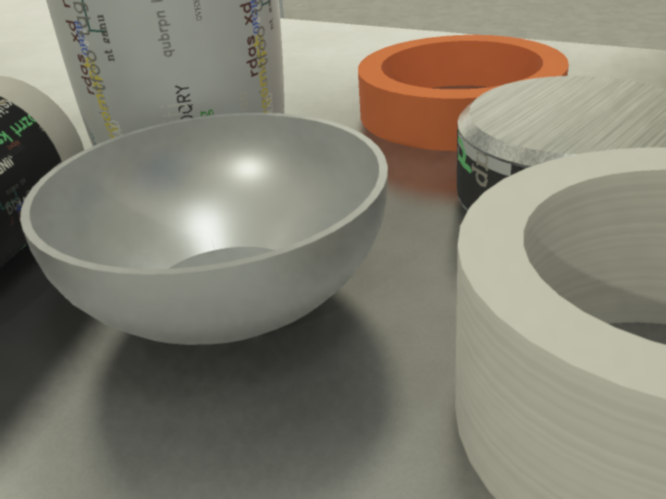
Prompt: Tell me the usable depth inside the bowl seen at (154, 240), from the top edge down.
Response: 3.9 cm

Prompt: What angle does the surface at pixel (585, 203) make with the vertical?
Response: 0°

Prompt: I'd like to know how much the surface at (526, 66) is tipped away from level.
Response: 90°

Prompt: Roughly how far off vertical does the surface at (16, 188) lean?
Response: 10°

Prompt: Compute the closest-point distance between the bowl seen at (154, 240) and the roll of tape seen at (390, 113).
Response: 8.3 cm

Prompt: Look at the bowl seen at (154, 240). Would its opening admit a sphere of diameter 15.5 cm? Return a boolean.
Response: false

